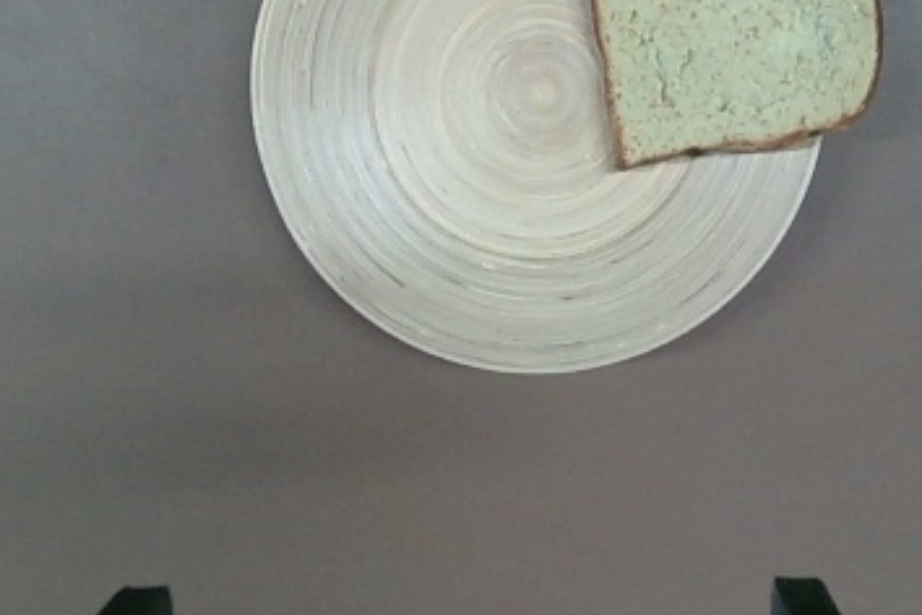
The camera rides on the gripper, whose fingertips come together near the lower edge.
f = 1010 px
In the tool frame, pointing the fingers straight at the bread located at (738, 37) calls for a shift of 11 centimetres right and 12 centimetres up.
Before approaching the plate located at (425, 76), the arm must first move 5 centimetres left and 11 centimetres up.
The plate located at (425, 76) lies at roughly 56 centimetres from the camera.
